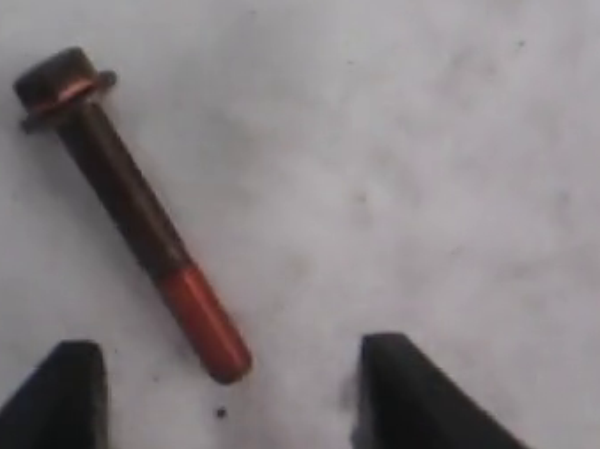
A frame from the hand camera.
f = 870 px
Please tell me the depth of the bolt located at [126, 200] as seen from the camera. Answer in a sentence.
The distance from the camera to the bolt located at [126, 200] is 0.164 meters.

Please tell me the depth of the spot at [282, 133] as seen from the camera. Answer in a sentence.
The distance from the camera to the spot at [282, 133] is 0.184 meters.

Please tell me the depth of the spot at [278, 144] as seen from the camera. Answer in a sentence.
The distance from the camera to the spot at [278, 144] is 0.184 meters.

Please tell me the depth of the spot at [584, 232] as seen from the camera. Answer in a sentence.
The distance from the camera to the spot at [584, 232] is 0.210 meters.

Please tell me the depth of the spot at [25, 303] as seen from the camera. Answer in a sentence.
The distance from the camera to the spot at [25, 303] is 0.172 meters.

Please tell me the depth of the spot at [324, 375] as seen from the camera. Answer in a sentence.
The distance from the camera to the spot at [324, 375] is 0.196 meters.

